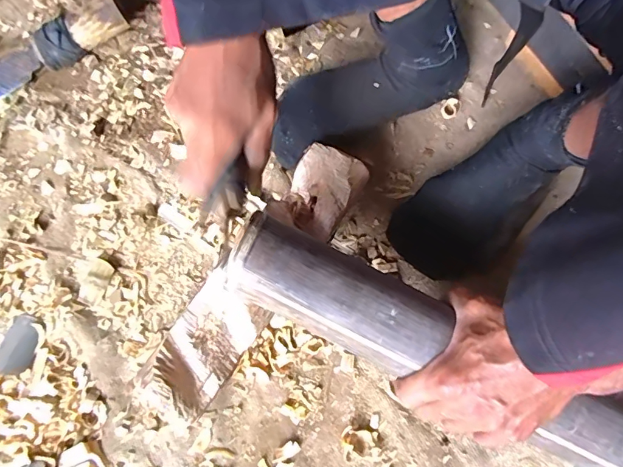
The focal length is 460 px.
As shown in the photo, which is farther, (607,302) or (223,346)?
(223,346)

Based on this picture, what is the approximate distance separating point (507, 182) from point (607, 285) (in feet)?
0.927

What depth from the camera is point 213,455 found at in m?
0.441

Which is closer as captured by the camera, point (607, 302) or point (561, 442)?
point (607, 302)

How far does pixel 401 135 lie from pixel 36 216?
42.5 centimetres

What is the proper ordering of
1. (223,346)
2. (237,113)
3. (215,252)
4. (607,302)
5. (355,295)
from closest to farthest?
(607,302) < (237,113) < (355,295) < (223,346) < (215,252)

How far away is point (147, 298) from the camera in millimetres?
486

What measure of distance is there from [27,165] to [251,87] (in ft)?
1.109

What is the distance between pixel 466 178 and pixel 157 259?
339mm

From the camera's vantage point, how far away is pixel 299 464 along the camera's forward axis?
44.2cm

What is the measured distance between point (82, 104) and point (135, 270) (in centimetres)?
21.5

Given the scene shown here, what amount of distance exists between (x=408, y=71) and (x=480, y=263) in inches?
8.42

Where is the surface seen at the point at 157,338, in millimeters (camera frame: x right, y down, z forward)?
(-160, 109, 472)

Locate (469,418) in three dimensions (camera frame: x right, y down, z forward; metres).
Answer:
(0.122, 0.142, 0.352)

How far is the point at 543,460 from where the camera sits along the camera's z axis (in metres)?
0.442

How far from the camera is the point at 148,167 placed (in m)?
0.523

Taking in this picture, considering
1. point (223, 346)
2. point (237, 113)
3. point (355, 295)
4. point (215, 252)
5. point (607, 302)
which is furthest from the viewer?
point (215, 252)

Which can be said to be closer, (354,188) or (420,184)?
(354,188)

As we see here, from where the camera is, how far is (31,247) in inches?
19.32

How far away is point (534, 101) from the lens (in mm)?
545

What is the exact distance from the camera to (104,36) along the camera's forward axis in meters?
0.542

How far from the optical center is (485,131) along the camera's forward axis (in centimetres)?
54.3

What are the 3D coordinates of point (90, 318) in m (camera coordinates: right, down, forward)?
(-0.231, 0.089, 0.476)
